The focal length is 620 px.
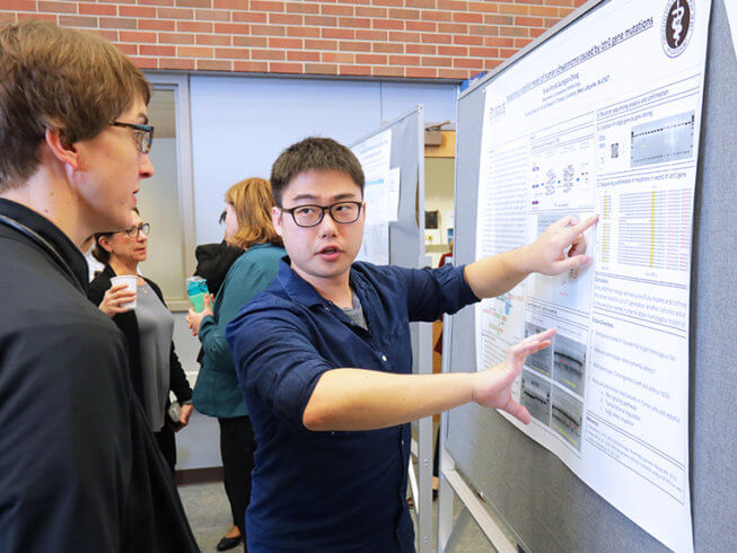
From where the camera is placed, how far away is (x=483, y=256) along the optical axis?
154cm

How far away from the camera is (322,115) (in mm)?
3890

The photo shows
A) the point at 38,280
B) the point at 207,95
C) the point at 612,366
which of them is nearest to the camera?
the point at 38,280

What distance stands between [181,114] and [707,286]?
3543mm

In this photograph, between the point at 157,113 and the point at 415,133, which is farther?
the point at 157,113

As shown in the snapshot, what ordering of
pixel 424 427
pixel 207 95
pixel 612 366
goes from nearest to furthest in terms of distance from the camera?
pixel 612 366 → pixel 424 427 → pixel 207 95

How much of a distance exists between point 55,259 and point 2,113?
186mm

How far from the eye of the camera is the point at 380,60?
3.84m

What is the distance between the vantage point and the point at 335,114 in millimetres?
3897

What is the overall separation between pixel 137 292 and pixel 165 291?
223 cm

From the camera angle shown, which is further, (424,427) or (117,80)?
(424,427)

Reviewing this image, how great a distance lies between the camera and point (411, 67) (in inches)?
152

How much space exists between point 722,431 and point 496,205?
2.66ft

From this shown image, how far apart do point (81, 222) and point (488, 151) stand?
37.5 inches

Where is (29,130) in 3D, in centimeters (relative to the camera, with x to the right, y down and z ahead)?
(-42, -18, 81)

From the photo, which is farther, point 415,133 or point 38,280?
point 415,133

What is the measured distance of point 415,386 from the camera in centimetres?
91

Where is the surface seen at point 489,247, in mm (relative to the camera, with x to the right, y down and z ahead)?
(299, -71, 1495)

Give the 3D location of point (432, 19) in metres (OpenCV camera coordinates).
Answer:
(0.41, -1.62, 3.86)

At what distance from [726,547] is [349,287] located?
0.92 meters

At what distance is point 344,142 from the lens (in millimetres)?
3899

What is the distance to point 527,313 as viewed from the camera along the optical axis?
4.15 feet

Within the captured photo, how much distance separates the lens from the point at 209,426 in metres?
3.86
